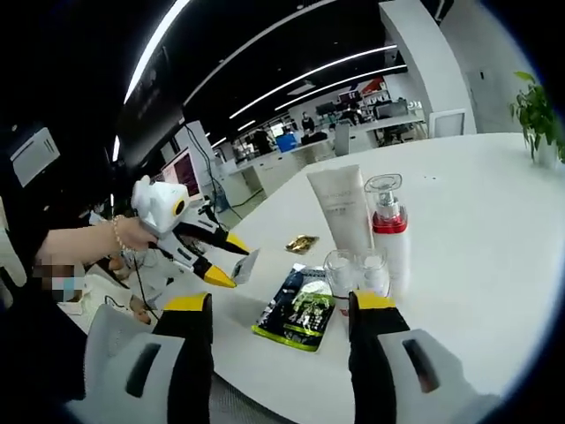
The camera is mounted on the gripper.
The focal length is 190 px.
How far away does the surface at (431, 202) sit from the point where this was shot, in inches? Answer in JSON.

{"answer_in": 13.0}

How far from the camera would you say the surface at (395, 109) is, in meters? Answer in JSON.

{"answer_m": 2.692}

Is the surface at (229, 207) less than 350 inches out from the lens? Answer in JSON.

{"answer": true}

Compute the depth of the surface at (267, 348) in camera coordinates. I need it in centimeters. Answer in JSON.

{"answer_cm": 21.9}

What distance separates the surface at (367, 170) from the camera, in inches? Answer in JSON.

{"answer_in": 27.1}

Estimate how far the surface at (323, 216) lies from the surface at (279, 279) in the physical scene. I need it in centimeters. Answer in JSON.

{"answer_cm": 23.2}

